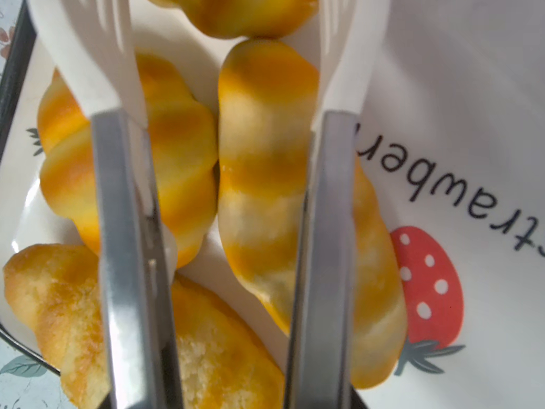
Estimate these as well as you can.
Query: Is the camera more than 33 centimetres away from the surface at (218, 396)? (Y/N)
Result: N
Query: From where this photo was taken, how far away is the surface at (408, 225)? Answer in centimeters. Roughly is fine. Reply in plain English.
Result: Depth: 16 centimetres.
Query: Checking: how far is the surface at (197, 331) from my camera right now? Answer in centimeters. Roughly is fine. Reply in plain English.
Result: Estimated at 14 centimetres.
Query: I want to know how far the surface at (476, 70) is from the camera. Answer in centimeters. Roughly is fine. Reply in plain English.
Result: It's 14 centimetres away.
